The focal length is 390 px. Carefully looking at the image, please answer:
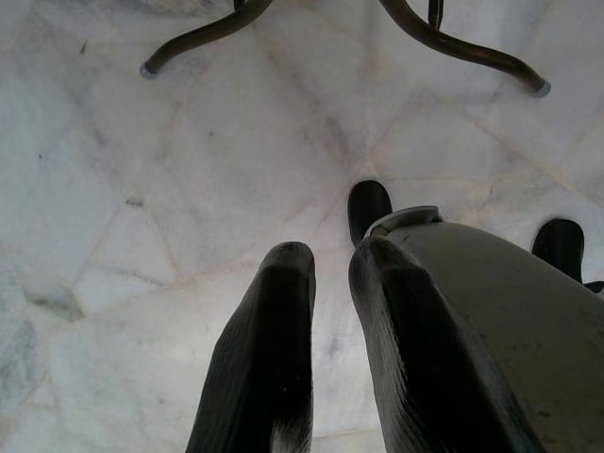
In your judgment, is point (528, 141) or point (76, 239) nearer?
point (528, 141)

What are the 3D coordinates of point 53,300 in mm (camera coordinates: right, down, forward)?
(-465, 141, 700)

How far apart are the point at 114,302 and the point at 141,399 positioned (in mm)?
188

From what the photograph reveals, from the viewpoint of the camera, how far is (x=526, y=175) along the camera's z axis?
62.2 cm

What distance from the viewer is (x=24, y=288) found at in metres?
0.703

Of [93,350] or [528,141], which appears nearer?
[528,141]

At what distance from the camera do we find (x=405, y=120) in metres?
0.625

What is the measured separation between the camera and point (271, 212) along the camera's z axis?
0.654m

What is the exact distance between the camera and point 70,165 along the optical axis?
0.677 meters

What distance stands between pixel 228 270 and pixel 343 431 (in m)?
0.351

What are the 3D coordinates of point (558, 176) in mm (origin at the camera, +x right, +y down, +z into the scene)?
(412, -79, 619)

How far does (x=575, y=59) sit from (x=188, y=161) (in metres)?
0.649

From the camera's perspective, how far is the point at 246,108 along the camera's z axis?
64.1 centimetres

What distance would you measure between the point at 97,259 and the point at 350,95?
529 millimetres

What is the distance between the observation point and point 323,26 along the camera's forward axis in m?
0.619

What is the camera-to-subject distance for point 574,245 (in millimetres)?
583

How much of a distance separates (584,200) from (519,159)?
0.126m

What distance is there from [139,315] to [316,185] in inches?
15.59

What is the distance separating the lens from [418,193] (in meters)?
0.635

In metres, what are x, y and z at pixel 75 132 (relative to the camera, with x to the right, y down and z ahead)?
(-0.406, -0.162, 0.671)
